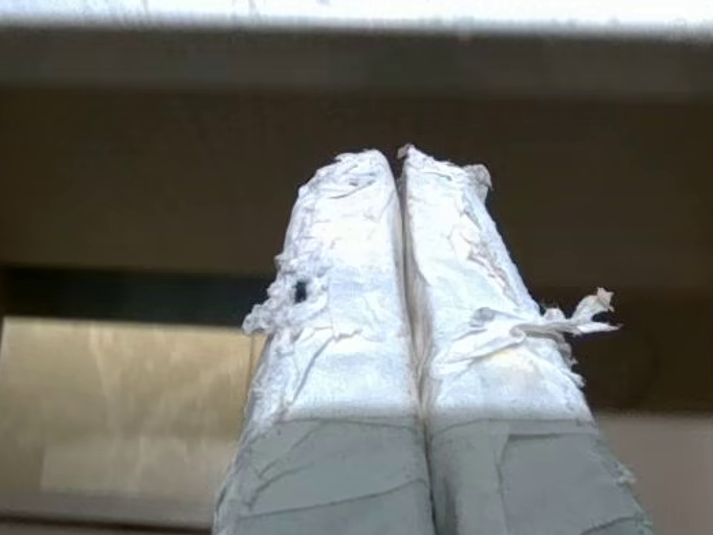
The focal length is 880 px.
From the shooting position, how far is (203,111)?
1.001 feet

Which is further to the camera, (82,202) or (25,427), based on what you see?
(25,427)

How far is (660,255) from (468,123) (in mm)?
237

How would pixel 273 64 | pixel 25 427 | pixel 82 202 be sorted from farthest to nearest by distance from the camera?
pixel 25 427
pixel 82 202
pixel 273 64

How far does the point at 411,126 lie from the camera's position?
12.34 inches

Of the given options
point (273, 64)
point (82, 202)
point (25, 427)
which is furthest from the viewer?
point (25, 427)

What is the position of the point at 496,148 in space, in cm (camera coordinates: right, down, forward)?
(5.3, -4.5, 33.8)

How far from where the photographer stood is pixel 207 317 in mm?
854

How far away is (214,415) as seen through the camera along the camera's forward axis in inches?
32.97

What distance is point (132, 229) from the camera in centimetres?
49.5

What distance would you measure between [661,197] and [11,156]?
0.283 meters

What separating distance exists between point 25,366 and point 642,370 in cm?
57.1

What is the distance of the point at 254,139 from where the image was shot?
335mm

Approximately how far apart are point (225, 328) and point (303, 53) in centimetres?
61.6

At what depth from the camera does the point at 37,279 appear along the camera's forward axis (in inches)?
33.75

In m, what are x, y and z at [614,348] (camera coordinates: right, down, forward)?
(0.227, 0.072, 0.800)

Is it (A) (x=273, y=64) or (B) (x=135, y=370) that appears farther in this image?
(B) (x=135, y=370)

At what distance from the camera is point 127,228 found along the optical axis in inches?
19.50

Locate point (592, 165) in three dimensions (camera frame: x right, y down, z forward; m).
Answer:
(0.092, -0.040, 0.353)

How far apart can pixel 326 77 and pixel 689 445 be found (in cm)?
62.6

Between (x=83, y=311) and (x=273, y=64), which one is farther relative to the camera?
(x=83, y=311)

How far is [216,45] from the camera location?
0.857 feet

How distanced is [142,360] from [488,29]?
657 mm
